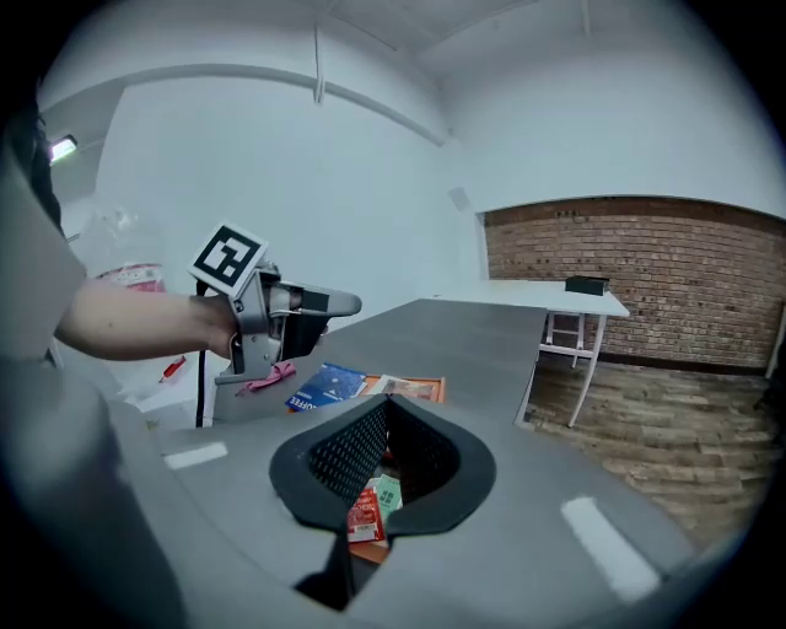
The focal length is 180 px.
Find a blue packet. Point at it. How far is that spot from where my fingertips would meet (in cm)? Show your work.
Where the fingertips would meet: pixel (379, 395), depth ≈ 10.7 cm
Blue packet: pixel (323, 383), depth ≈ 29.6 cm
Ahead = object depth − fingertip depth = 29.6 − 10.7 = 18.9 cm
Right of the fingertips ≈ -11.0 cm
Down from the fingertips ≈ 7.8 cm
Total distance = √(ahead² + right² + down²) = √(18.9² + (-11.0)² + 7.8²) = 23.2 cm
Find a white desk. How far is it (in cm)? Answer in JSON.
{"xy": [545, 300], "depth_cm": 78.6}
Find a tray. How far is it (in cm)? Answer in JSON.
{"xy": [423, 388], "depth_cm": 27.5}
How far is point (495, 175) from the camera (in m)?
1.246
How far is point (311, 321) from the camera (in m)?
0.220
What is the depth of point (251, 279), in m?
0.144
